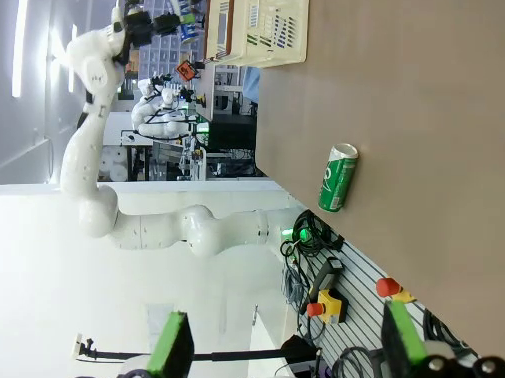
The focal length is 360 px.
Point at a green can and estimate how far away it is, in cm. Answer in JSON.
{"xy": [342, 162], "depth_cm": 66.2}
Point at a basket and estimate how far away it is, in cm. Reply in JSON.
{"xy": [257, 1], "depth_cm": 78.4}
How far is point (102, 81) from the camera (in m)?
0.84
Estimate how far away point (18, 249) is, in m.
1.77
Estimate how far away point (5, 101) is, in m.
2.55
